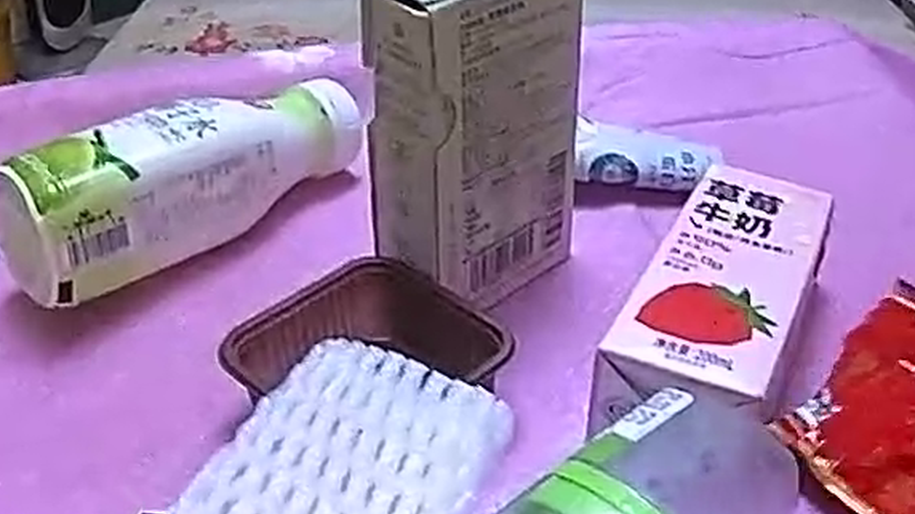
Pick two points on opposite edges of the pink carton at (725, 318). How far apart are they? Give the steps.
Actual size ≈ 4.7 cm
Opposite edges: (634, 290), (788, 337)
Apparent size = √((788 - 634)² + (337 - 290)²) = 161 px
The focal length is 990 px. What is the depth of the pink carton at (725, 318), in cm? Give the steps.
Distance = focal length · actual size / apparent size = 990 · 4.7 / 161 = 28.9 cm
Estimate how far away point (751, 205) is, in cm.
33.0
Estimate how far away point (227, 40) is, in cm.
193.7
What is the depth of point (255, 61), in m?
0.45
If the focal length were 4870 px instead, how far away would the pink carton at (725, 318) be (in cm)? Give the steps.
Distance = focal length · actual size / apparent size = 4870 · 4.7 / 161 = 142.2 cm
